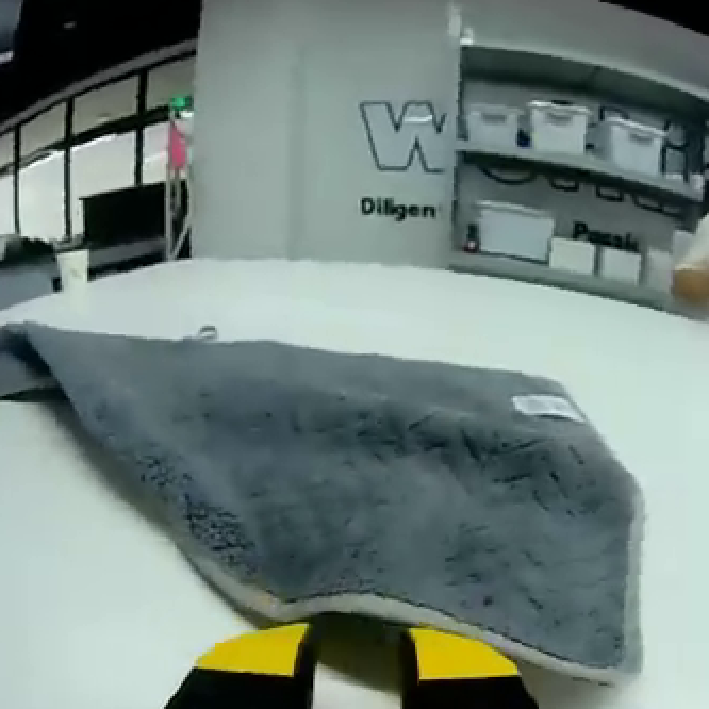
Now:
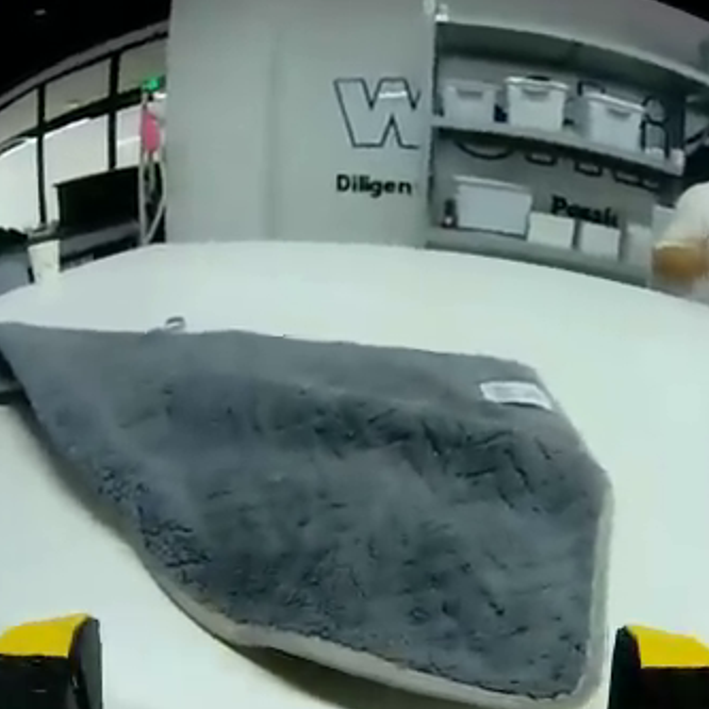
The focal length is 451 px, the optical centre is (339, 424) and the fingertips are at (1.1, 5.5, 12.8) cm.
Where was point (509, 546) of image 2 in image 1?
[545, 546]
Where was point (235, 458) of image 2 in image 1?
[275, 460]
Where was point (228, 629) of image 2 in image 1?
[275, 608]
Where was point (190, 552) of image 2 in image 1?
[238, 537]
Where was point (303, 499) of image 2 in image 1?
[344, 500]
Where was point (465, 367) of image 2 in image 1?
[496, 381]
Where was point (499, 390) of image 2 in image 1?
[531, 403]
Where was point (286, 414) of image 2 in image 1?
[327, 418]
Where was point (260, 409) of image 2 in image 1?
[301, 413]
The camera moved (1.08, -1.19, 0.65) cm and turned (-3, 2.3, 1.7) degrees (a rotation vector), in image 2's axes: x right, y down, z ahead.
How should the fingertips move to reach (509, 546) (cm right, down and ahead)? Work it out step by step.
Same point in image 1: (545, 546)
Lens distortion: large, but it has little effect on this depth
Corrected for the turn = (545, 546) rotated by (3, -2.3, -1.7) degrees = (524, 513)
Disparity in y = 513 - 546 = -33 px
Pixels from centre = 513 - 424 = 89 px
Depth = (focal length * move down - pixels from centre * move ahead) / disparity = (451 * (-1.19) - 89 * 0.65) / (-33) = (-536.69 - 57.85) / (-33) = -594.54 / (-33) = 18.0 cm
Right of the camera: about 7.4 cm
Down from the camera: about 5.3 cm
Offset = (right, down, depth) - fingertips = (7.4, 5.3, 18.0) - (1.1, 5.5, 12.8) = (6.3, -0.2, 5.2) cm
Is that point where the fingertips would close? no
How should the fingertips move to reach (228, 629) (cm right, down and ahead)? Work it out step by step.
Same point in image 1: (275, 608)
Lens distortion: too large to triangulate
Estimated depth: about 14.0 cm
Right of the camera: about -3.8 cm
Down from the camera: about 7.0 cm
Offset = (right, down, depth) - fingertips = (-3.8, 7.0, 14.0) - (1.1, 5.5, 12.8) = (-4.9, 1.5, 1.2) cm
Is that point where the fingertips would close? maybe
